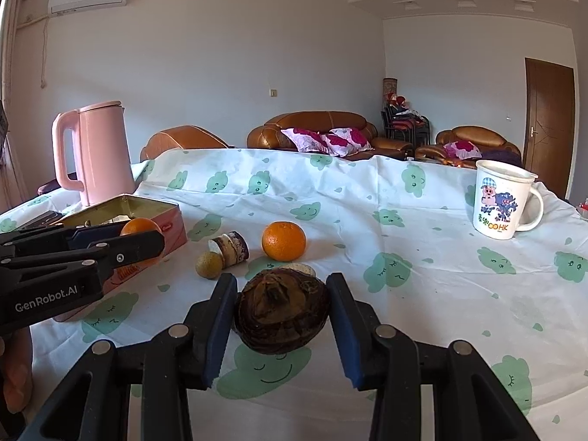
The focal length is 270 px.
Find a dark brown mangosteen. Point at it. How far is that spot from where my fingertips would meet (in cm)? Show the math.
Where the fingertips would meet: at (281, 284), depth ≈ 12.9 cm
Dark brown mangosteen: at (282, 314), depth ≈ 9.7 cm
Ahead = object depth - fingertip depth = 9.7 - 12.9 = -3.2 cm
Right of the fingertips ≈ 0.0 cm
Down from the fingertips ≈ 0.3 cm
Straight-line distance = sqrt(ahead^2 + right^2 + down^2) = sqrt((-3.2)^2 + 0.0^2 + 0.3^2) = 3.2 cm
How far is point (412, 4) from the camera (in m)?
2.854
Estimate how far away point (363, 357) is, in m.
0.066
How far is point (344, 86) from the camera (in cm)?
360.4
